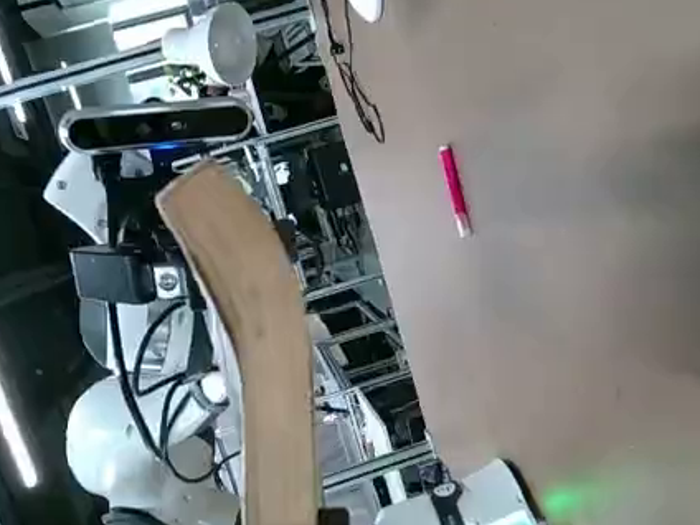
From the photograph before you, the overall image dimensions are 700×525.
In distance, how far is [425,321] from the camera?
1332 mm

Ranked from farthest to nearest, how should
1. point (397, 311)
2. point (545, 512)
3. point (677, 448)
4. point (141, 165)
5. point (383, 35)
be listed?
point (397, 311), point (383, 35), point (545, 512), point (677, 448), point (141, 165)

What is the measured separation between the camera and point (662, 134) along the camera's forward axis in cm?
46.6

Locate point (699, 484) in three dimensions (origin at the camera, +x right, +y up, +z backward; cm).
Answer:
(29.6, -18.8, -53.3)

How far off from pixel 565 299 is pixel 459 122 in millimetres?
281

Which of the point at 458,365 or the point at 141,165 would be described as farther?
the point at 458,365

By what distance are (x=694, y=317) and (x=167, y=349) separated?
0.406 m

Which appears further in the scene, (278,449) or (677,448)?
(677,448)

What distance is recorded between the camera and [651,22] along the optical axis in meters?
0.449

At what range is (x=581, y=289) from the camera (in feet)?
2.106

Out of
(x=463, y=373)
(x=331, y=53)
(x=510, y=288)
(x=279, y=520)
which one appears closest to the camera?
(x=279, y=520)

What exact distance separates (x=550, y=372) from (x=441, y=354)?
1.653ft

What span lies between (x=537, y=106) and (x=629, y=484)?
0.398 m

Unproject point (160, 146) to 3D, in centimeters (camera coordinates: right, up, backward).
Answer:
(-12.4, 7.6, -42.0)

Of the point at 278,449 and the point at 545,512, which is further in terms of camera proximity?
the point at 545,512

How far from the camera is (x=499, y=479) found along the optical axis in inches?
40.06

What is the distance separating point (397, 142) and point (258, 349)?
1.056m

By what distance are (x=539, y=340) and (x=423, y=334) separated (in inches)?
23.88

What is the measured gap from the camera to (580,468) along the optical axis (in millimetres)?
766

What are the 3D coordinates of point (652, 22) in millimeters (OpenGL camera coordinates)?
(205, 162, -448)

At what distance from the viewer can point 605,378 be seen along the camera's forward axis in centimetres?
64.5

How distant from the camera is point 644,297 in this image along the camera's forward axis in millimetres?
540

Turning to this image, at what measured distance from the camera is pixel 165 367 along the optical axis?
503 millimetres
